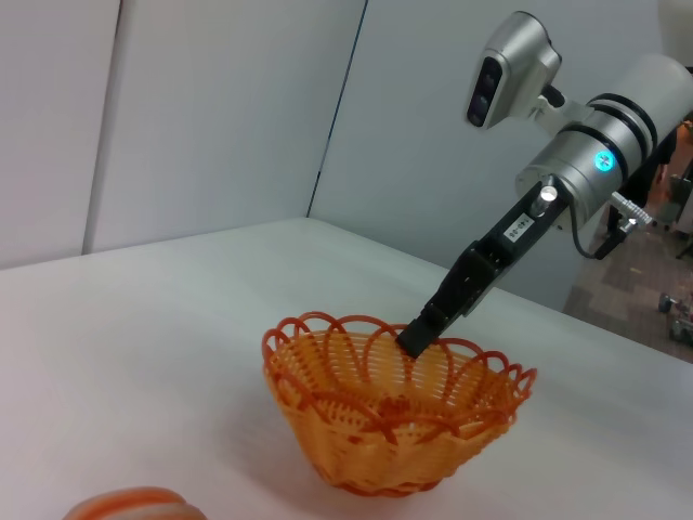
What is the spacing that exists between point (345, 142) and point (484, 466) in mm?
558

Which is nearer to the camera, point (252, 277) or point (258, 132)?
point (252, 277)

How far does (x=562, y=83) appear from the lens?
0.789 meters

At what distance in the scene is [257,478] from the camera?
0.334 meters

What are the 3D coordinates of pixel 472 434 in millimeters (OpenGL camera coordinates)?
(61, -79, -304)

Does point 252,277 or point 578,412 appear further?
point 252,277

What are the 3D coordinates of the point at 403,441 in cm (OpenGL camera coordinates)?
(2.8, -7.9, -29.2)

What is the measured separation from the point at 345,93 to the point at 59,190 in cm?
45.5

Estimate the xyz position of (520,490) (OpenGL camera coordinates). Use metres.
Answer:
(0.107, -0.134, -0.394)

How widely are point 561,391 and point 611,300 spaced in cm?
336.6

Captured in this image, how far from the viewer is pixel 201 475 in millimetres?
324

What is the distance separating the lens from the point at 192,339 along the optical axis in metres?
0.460

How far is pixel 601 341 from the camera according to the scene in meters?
0.734

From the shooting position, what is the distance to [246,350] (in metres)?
0.467

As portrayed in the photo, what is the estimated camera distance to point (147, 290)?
20.42 inches

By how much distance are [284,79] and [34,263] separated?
0.344 m

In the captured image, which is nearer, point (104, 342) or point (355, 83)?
point (104, 342)

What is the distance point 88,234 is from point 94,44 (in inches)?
6.05

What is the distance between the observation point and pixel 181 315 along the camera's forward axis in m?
0.492

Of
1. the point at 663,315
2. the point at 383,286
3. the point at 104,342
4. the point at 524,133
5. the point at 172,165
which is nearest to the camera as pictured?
the point at 104,342

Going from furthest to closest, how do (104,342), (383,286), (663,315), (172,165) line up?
1. (663,315)
2. (383,286)
3. (172,165)
4. (104,342)

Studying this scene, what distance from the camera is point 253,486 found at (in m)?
0.327

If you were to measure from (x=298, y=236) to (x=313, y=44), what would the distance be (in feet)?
0.732
